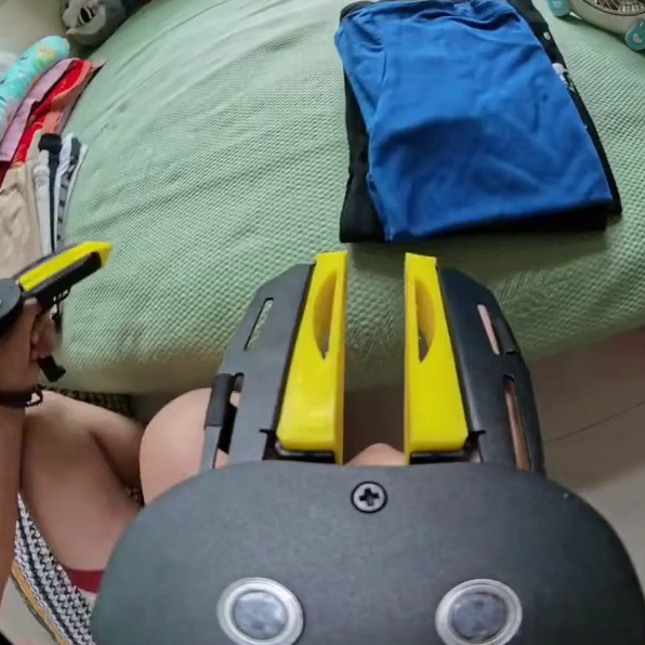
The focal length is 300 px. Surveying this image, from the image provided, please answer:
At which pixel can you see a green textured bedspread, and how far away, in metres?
[227,143], 0.338 metres

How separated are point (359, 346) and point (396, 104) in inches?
8.57

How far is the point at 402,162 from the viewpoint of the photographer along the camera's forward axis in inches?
8.33

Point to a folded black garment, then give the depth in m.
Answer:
(358, 201), 0.233 m

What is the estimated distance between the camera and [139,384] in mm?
376

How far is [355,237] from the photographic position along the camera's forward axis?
236 millimetres

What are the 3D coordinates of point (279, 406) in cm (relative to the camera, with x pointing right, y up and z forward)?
(-1.1, -2.0, 7.4)

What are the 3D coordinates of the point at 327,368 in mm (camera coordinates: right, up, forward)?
(1, -12, 78)

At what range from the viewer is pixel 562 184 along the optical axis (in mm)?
179

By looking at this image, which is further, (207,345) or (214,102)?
(214,102)

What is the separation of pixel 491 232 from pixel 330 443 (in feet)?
0.741

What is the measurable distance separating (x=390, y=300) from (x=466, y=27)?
1.012 feet

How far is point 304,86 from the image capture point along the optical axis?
317 millimetres

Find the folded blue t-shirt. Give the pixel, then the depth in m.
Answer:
[469, 115], 0.191 m

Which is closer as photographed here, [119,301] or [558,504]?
[558,504]

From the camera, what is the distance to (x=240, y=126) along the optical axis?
338mm

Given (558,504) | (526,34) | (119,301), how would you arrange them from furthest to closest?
1. (119,301)
2. (526,34)
3. (558,504)

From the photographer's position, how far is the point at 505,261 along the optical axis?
8.60 inches

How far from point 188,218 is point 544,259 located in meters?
0.380

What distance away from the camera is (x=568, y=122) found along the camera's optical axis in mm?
169
